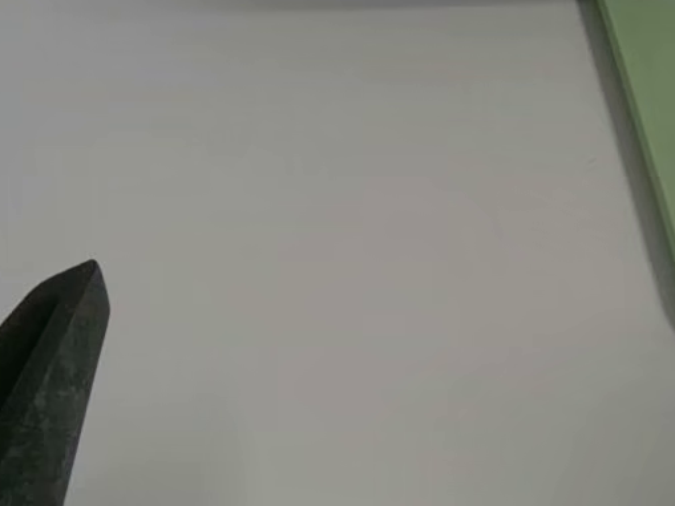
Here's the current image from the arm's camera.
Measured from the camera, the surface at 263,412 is 34 cm away.
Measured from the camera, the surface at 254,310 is 36 cm away.
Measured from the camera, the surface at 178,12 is 46 cm away.
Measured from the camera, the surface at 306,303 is 37 cm away.
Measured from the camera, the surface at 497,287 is 37 cm away.
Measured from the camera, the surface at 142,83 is 43 cm away.
